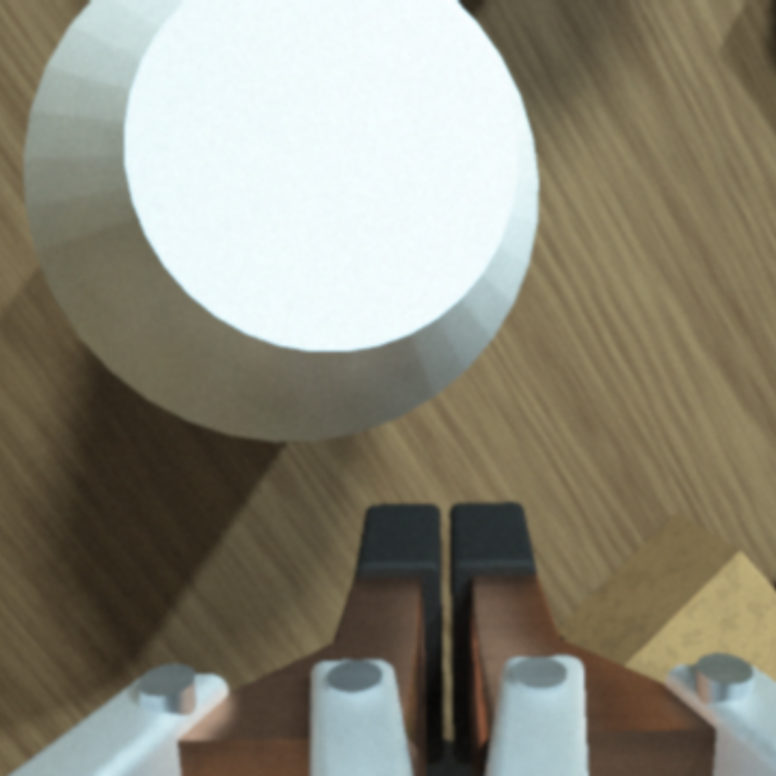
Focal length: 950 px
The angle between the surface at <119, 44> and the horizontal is 58 deg.
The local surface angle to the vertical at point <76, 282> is 32 deg.
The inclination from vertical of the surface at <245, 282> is 90 deg.
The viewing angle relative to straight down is 12 deg.
